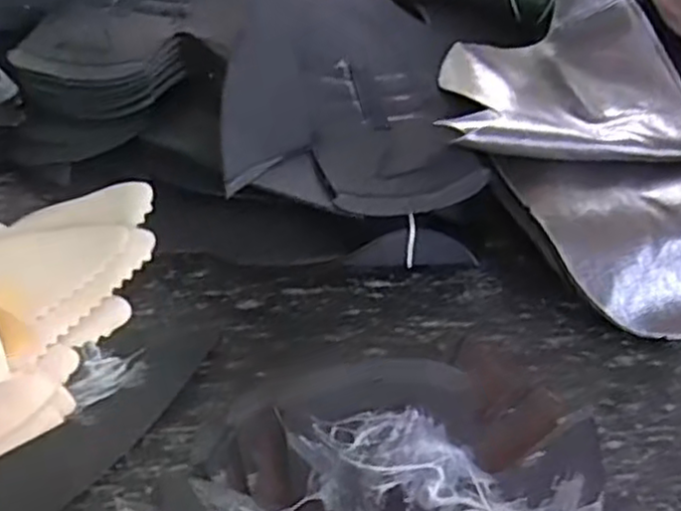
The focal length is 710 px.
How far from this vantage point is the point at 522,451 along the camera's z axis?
0.323 m

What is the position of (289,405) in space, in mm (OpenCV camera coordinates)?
(-22, 66, 313)

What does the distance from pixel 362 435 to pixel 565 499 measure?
92mm

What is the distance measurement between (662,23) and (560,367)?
23.3cm

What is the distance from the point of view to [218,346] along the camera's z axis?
0.355 meters

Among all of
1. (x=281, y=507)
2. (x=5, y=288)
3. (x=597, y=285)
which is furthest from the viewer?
(x=597, y=285)

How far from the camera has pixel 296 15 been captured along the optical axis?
404 millimetres

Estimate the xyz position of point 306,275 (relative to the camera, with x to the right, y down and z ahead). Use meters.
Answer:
(-0.018, 0.011, 0.387)

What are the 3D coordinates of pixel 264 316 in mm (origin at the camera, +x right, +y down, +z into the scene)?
(-40, 32, 371)

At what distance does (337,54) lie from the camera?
407 mm

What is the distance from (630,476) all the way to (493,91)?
0.763 ft

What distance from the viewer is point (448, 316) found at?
1.258ft

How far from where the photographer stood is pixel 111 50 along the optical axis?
0.386m

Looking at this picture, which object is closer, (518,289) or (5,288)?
(5,288)

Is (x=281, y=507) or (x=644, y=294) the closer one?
(x=281, y=507)

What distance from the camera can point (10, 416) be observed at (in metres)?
0.309

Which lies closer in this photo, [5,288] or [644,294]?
[5,288]

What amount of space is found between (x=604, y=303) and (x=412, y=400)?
0.421ft

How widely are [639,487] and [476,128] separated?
0.635 ft

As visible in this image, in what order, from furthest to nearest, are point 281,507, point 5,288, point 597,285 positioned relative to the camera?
point 597,285 > point 5,288 > point 281,507

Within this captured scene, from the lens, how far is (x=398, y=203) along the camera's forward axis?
37.0cm

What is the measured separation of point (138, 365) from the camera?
34.0cm

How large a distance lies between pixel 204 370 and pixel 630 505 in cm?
21.0
